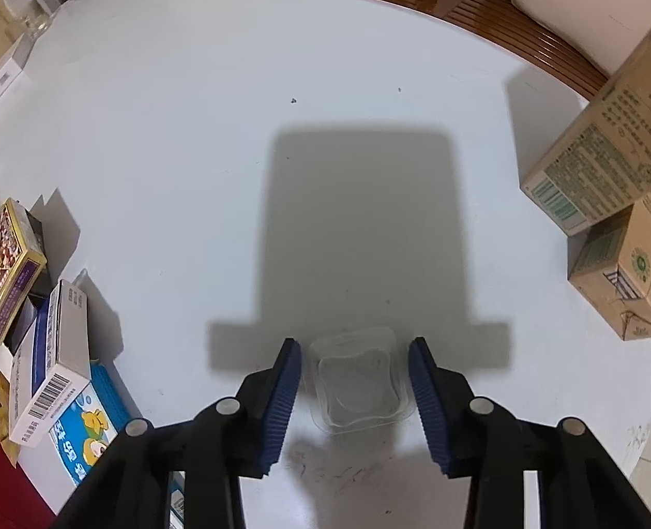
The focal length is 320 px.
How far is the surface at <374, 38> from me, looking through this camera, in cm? roughly 17 centimetres
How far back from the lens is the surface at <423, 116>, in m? roughly 0.15 metres
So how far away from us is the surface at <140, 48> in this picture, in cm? roughly 19 centimetres
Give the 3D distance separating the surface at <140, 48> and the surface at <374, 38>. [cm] roughly 20 centimetres
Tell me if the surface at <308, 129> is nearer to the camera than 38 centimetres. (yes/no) yes
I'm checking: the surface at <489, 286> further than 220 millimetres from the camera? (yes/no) no
